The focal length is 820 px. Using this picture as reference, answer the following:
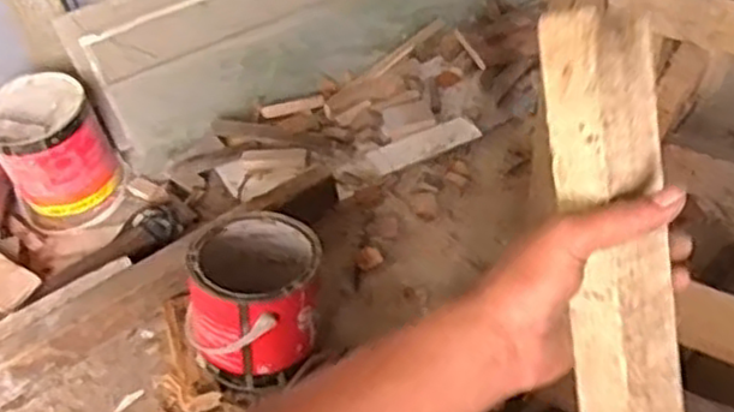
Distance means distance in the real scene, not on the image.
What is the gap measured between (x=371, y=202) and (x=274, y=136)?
0.214m

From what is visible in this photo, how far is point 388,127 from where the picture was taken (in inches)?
52.59

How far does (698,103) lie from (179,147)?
81.8 cm

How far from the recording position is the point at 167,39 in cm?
136.3

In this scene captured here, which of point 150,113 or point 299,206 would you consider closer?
point 299,206

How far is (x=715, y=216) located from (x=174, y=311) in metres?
0.760

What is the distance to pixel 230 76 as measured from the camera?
1.373 meters

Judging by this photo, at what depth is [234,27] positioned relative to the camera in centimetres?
138.5

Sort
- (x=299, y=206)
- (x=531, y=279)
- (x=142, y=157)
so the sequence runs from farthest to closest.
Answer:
(x=142, y=157), (x=299, y=206), (x=531, y=279)

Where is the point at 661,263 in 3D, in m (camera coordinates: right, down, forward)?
(0.163, 0.032, 0.441)

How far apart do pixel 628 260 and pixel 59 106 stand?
1.027 metres

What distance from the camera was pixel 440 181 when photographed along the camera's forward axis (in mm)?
1249

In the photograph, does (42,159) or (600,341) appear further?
(42,159)

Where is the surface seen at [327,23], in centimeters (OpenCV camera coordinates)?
(-6.4, -30.9, 142.7)

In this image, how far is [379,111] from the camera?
1366mm

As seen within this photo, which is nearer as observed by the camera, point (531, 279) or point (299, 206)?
point (531, 279)

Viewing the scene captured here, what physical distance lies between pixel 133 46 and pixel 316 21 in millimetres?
294

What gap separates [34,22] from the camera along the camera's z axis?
1.319 m

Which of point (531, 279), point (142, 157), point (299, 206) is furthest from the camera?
point (142, 157)

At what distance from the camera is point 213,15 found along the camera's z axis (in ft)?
4.525

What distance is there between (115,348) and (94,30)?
0.503 metres

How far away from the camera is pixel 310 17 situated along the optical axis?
4.674 ft

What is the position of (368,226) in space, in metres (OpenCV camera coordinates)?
(0.003, 0.030, 1.205)
